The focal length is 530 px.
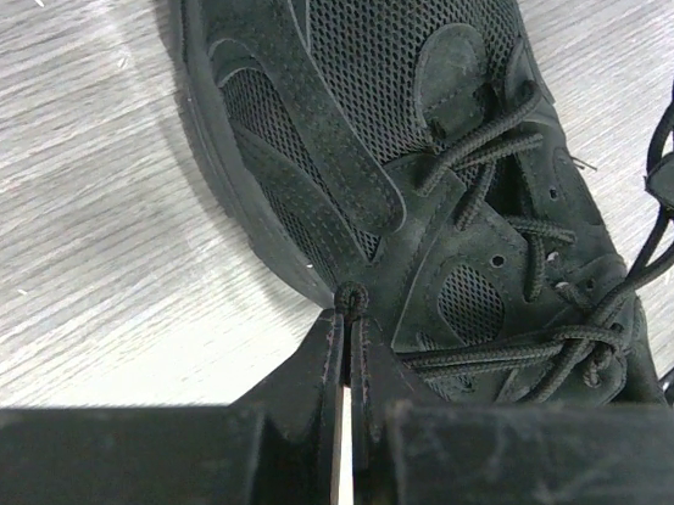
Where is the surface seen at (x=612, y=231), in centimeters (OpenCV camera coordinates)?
(16.5, -1.2, 30.9)

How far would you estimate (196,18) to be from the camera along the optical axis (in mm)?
142

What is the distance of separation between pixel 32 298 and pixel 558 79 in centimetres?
23.7

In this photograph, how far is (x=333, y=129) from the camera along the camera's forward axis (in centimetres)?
13.7

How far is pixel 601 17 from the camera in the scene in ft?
0.81

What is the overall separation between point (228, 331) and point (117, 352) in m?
0.04

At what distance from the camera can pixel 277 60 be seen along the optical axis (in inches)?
5.22

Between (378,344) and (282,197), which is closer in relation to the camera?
(378,344)

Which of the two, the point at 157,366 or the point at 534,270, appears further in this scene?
the point at 157,366

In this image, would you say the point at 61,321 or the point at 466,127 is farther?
the point at 61,321

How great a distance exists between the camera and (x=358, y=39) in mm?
130

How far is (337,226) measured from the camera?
151 mm

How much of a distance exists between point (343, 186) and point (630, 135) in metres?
0.22

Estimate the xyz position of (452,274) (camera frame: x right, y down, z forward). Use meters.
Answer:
(0.034, 0.006, 0.153)

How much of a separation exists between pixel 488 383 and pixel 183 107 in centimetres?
13.1

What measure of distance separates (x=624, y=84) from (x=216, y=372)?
24.8 centimetres

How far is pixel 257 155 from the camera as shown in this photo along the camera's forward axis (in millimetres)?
148

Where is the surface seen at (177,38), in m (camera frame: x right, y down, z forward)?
(-0.049, -0.066, 0.164)

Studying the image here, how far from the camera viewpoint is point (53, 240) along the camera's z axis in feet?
0.55

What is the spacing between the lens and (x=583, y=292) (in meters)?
0.16

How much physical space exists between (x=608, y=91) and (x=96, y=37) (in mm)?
238

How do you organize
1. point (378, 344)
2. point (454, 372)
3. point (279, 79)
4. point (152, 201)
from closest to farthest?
point (378, 344) → point (279, 79) → point (454, 372) → point (152, 201)

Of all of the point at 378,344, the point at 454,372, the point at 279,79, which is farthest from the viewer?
the point at 454,372
